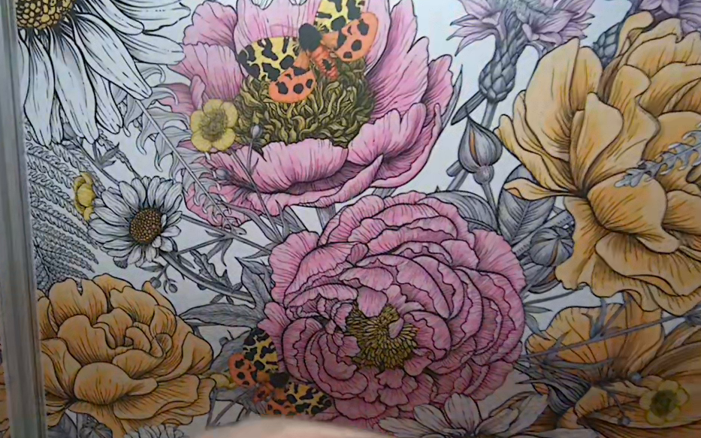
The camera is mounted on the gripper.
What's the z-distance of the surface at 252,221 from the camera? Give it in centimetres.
Close to 63.1 centimetres.
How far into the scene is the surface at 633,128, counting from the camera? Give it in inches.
Maybe 26.2 inches.
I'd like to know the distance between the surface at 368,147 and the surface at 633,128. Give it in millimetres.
The distance is about 291 millimetres.
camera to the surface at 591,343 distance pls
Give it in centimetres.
The camera is 75.6 centimetres from the surface at 591,343.
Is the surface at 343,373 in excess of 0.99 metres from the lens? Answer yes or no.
No.
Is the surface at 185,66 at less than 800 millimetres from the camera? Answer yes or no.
Yes.
